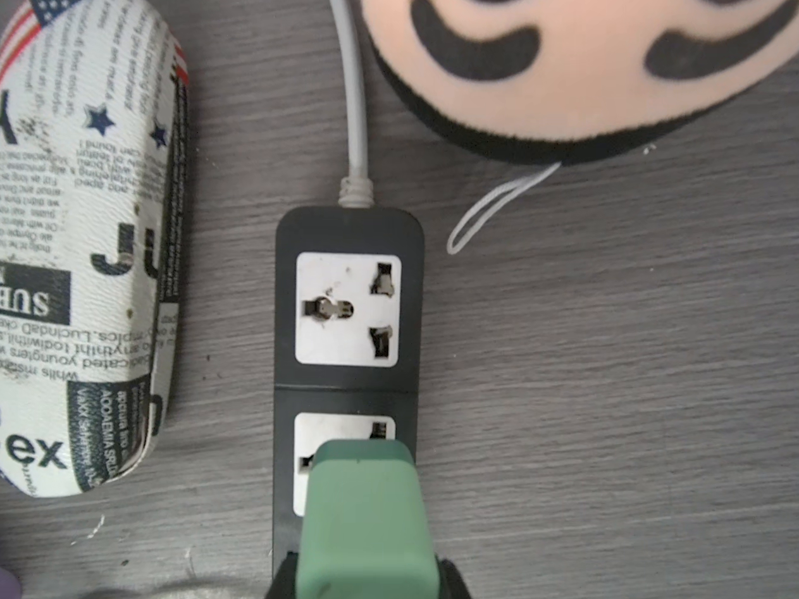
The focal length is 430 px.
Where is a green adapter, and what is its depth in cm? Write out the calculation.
Location: (367, 581)
Edge pixels: (296, 577), (439, 577)
Size in the image = 439 - 296 = 143 px
Real size ≈ 2.3 cm
Distance from the camera = focal length · real size / size in the image = 430 · 2.3 / 143 = 6.9 cm
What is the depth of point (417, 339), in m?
0.140
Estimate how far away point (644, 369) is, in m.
0.167
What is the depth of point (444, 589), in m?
0.072
